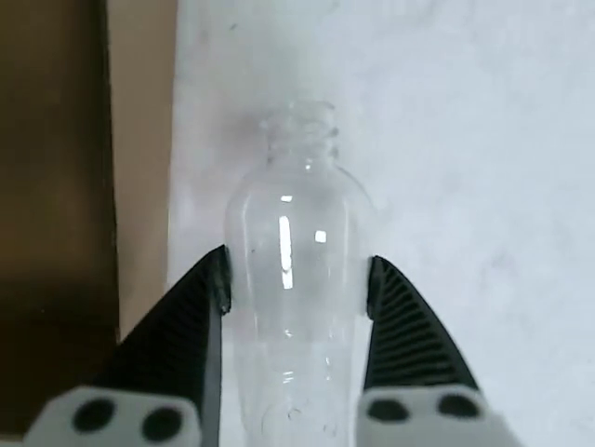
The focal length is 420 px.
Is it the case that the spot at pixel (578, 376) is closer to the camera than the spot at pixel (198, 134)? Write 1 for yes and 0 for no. 0
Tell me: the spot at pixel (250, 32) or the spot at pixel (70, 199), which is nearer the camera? the spot at pixel (250, 32)
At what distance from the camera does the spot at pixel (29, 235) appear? approximately 15.5 cm
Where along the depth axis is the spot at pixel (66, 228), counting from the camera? approximately 15.4 cm
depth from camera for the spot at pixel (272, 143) approximately 13.6 cm
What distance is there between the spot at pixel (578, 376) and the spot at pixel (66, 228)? approximately 20.9 cm
